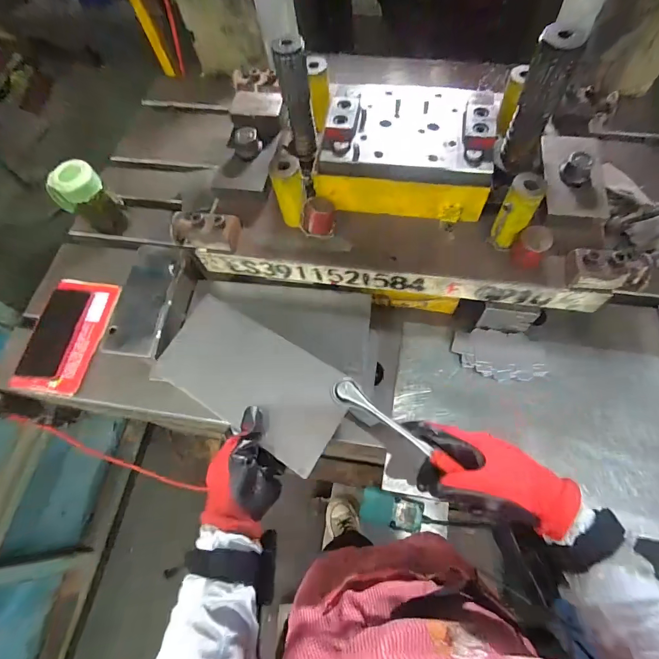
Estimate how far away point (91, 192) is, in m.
0.652
